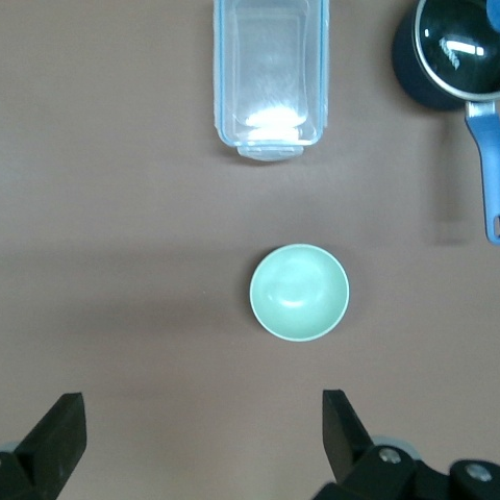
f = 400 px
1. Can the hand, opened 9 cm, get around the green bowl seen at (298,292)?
no
